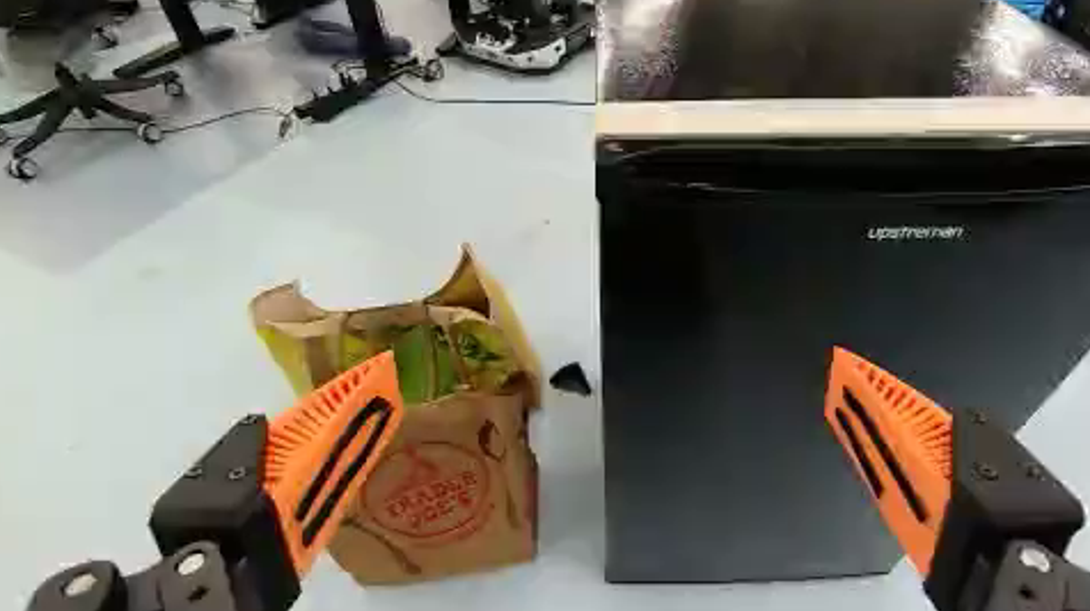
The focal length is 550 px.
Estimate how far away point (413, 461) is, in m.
0.771
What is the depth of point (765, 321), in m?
0.461
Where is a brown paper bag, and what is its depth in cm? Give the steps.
Position in the image: (445, 504)
Edges: (388, 306), (444, 575)
Apparent span = √((444 - 388)² + (575 - 306)²) = 275 px
Physical span ≈ 44.4 cm
Distance = focal length × physical span / apparent span = 550 × 44.4 / 275 = 88.8 cm
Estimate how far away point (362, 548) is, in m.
0.814
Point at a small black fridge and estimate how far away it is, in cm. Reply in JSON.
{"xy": [878, 168], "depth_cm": 37.2}
